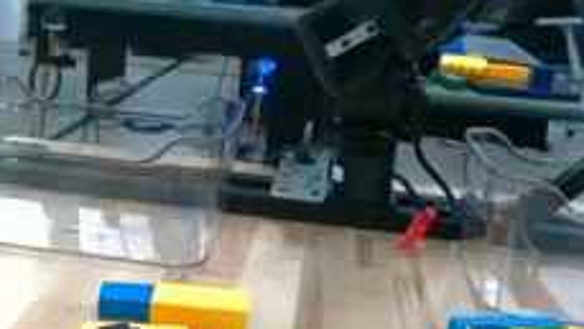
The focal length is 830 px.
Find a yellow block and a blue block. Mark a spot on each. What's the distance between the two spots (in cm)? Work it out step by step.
Yellow block: at (207, 309), depth ≈ 50.8 cm
Blue block: at (123, 297), depth ≈ 54.6 cm
Difference in the image plane ≈ 5.7 cm
Depth difference = 54.6 − 50.8 = 3.8 cm
Distance = √(difference in the image plane² + depth difference²) = √(5.7² + 3.8²) = 6.9 cm
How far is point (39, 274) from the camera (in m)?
0.603
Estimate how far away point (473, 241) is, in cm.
74.9
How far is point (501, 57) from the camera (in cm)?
126.2
